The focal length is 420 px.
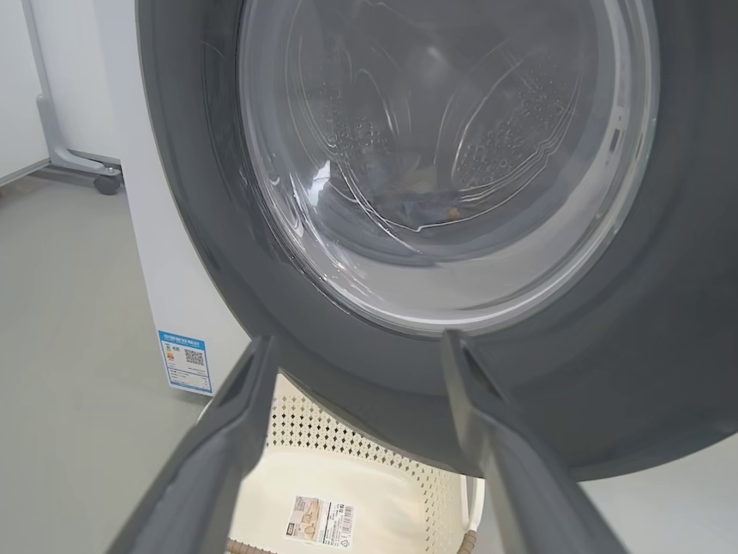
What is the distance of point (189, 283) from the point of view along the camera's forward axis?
1.558 ft

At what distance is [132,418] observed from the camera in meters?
0.524

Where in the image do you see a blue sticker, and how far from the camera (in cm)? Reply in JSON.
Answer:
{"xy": [184, 363], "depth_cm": 55.2}

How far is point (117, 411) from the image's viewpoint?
0.528 m

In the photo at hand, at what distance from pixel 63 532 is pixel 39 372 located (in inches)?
8.88

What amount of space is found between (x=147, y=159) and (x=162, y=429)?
0.337 m

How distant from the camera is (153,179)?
408mm

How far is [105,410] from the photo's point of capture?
52.2 cm

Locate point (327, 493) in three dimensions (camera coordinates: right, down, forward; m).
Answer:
(-0.052, 0.275, 0.519)

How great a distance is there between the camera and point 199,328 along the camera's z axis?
0.512 m

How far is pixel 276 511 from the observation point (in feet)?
1.597

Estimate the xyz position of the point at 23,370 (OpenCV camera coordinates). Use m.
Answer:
(-0.460, 0.124, 0.527)

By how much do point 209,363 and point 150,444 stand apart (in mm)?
120

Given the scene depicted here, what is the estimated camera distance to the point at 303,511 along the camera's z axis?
0.496 m
